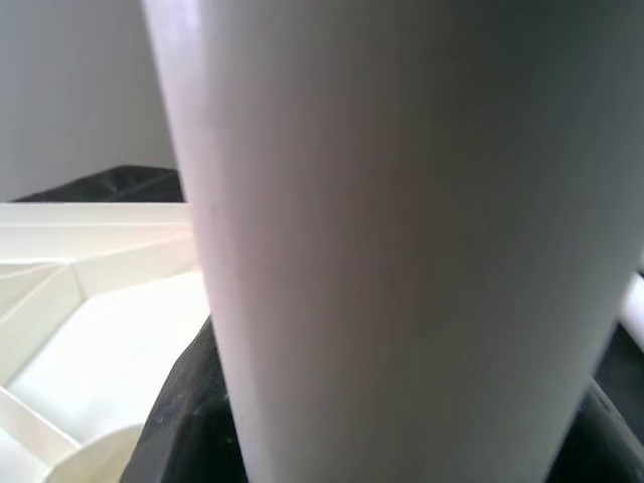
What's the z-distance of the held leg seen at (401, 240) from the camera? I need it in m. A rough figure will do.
About 0.05 m.

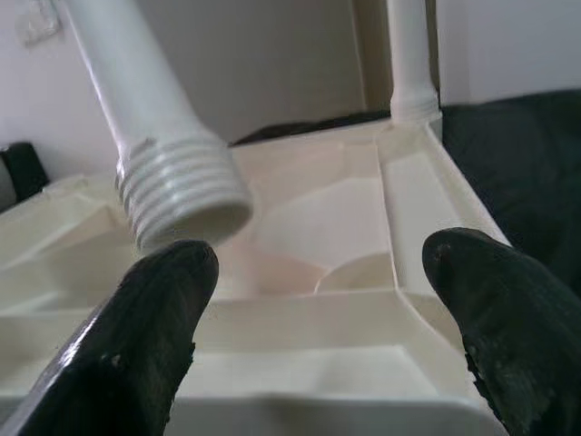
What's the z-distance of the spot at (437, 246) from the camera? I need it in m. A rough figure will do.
About 0.09 m.

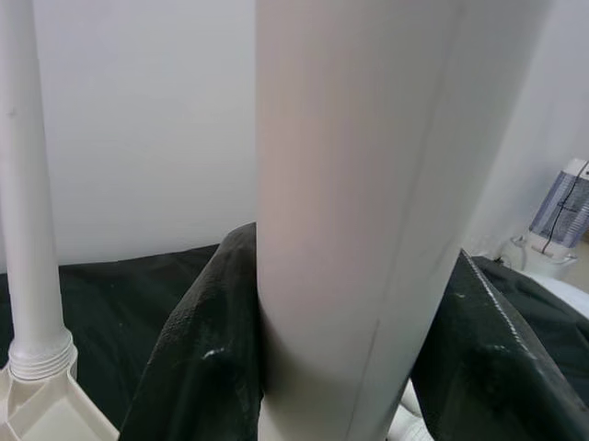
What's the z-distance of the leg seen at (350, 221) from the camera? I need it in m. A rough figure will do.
About 0.05 m.

